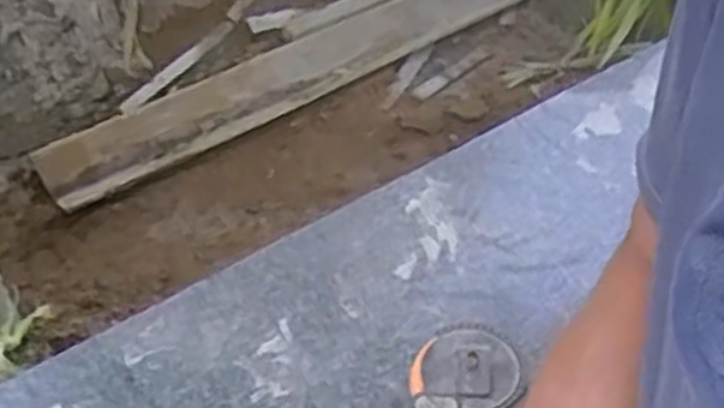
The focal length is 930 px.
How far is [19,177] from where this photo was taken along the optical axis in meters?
0.90

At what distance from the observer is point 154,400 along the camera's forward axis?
0.58 metres

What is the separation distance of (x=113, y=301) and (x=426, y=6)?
463 millimetres

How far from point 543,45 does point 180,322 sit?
0.58 meters

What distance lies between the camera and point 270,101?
0.93 metres

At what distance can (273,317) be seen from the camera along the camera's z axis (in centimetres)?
61.7

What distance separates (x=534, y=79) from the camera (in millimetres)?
956

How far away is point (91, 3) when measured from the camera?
0.98 metres

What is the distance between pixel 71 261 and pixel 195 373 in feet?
0.89

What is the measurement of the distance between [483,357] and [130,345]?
0.23 metres

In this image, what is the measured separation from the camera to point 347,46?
973 millimetres

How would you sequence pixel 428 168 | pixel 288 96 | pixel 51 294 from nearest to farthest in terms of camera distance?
pixel 428 168, pixel 51 294, pixel 288 96

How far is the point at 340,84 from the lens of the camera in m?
0.95

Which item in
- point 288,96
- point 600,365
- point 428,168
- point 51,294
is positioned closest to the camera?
point 600,365

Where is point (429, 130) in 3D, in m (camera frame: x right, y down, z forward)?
(0.067, -0.073, 0.916)

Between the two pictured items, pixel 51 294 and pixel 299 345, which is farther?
pixel 51 294

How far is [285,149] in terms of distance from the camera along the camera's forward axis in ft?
2.96

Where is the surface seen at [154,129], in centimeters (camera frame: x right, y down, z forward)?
(-19.2, -7.0, 88.7)

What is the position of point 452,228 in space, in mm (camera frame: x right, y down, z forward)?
(65, 18, 662)

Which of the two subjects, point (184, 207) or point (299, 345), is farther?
point (184, 207)

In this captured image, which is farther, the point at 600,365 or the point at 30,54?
the point at 30,54

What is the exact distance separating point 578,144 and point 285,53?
34.9 cm

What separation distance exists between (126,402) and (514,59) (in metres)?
0.59
